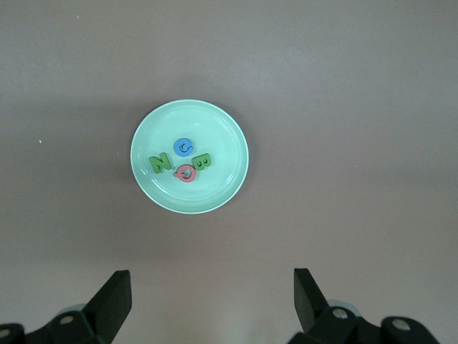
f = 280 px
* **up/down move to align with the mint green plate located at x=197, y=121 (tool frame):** Up by 4.4 in
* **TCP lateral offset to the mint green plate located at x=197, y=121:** Left by 1.6 in
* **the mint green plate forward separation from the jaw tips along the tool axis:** 12.6 in
